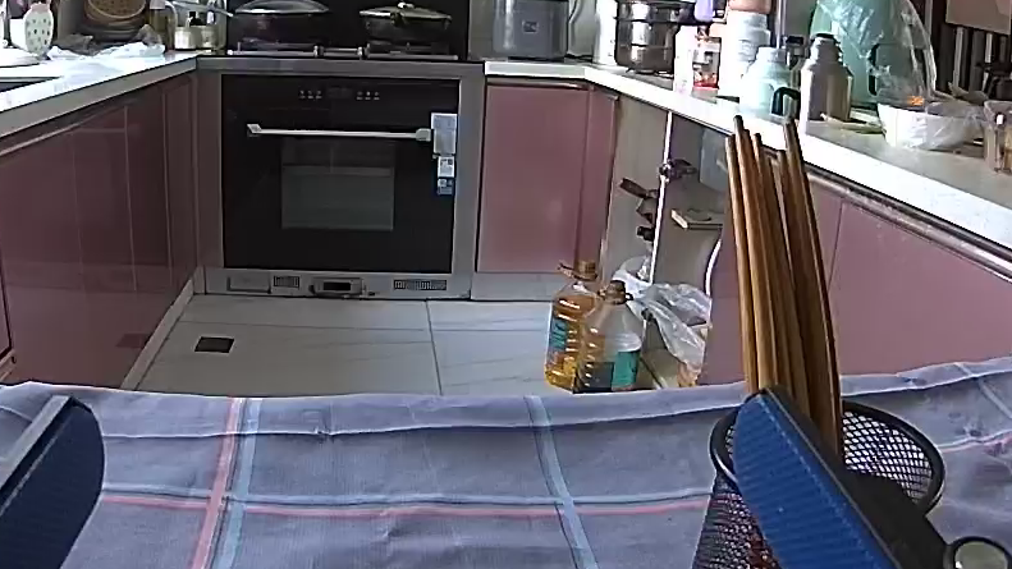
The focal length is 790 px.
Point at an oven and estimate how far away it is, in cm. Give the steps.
Position in the image: (349, 165)
Edge pixels: (221, 174), (479, 181)
Span in the image = √((479 − 221)² + (181 − 174)²) = 258 px
Real span ≈ 83.0 cm
Depth = focal length × real span ÷ span in the image = 790 × 83.0 ÷ 258 = 254.1 cm
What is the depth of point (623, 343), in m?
1.874
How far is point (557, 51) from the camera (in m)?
2.598
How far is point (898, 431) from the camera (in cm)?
25.0
